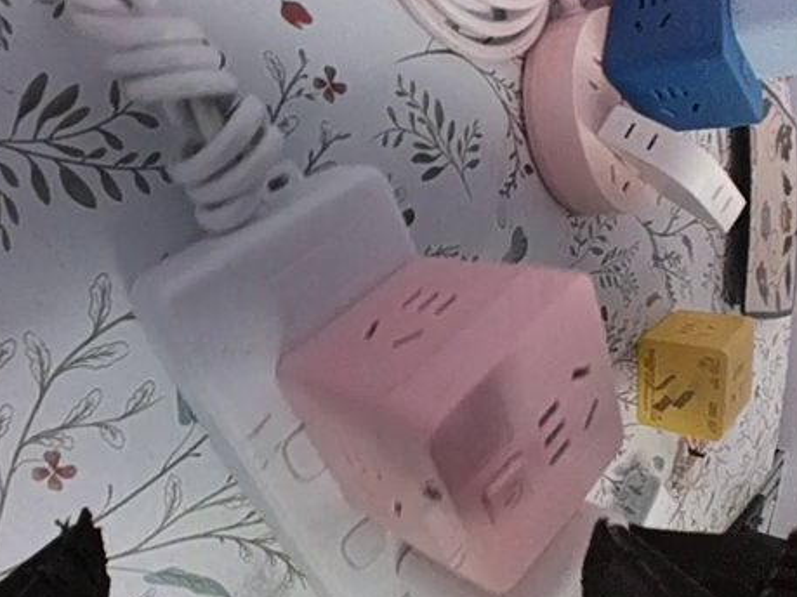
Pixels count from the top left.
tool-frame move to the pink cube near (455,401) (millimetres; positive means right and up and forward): 21, 16, 26
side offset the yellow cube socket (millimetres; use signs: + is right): 198
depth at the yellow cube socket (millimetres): 290
